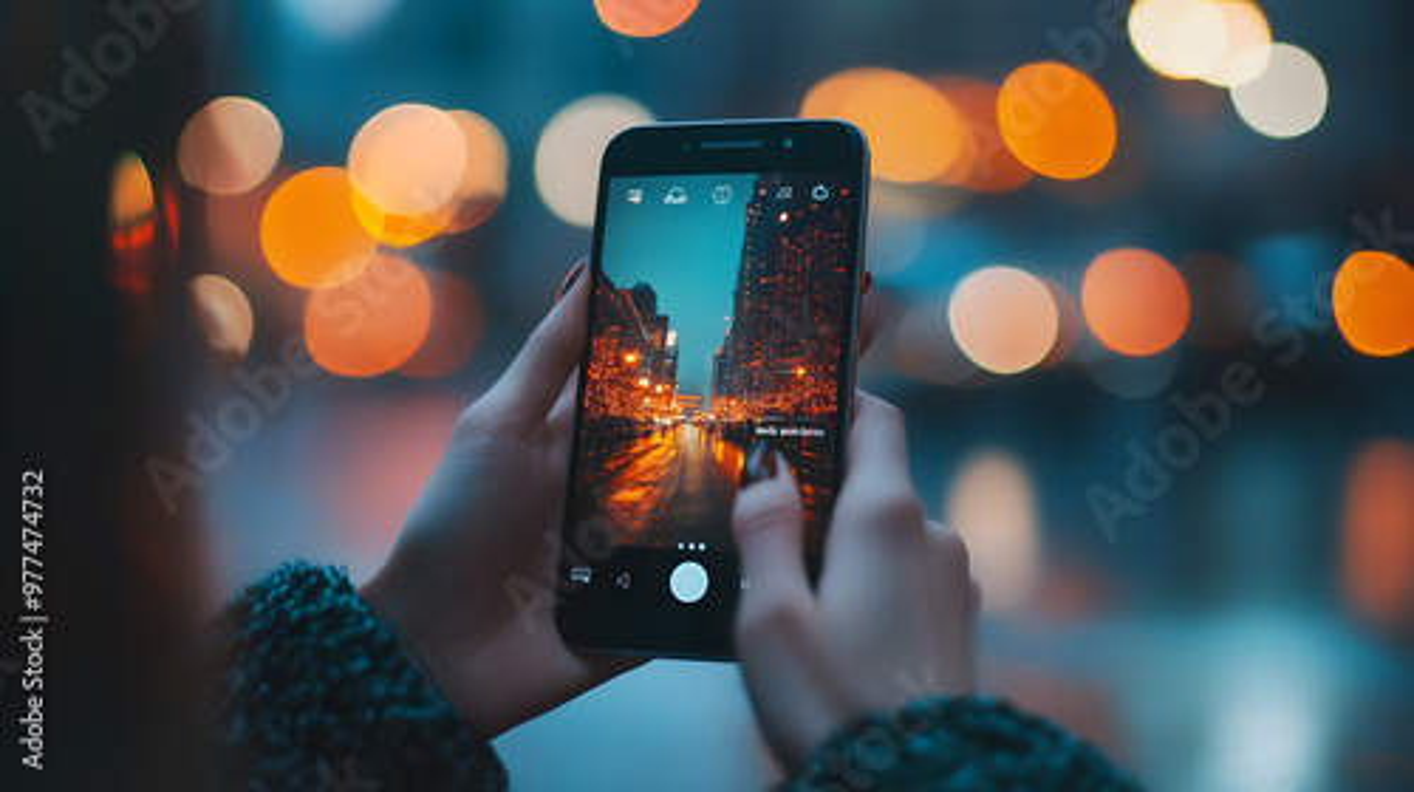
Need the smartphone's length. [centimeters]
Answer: ~14.2 cm.
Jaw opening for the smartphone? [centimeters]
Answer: ~6.9 cm.
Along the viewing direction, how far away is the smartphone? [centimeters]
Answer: ~32.0 cm.
